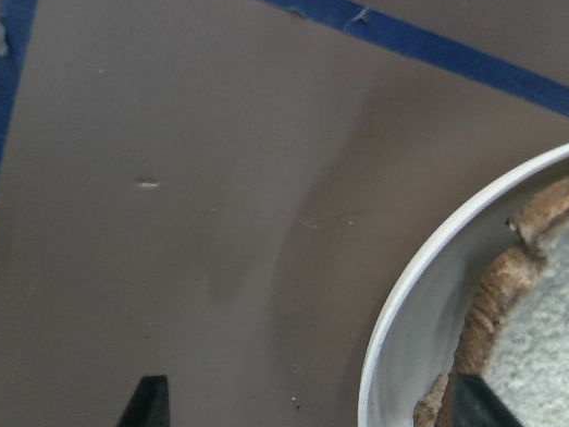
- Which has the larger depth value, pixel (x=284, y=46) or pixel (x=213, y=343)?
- Pixel (x=213, y=343).
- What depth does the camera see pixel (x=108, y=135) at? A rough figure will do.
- Roughly 163 millimetres.
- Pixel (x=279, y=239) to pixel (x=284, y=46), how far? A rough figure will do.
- About 68 millimetres apart.
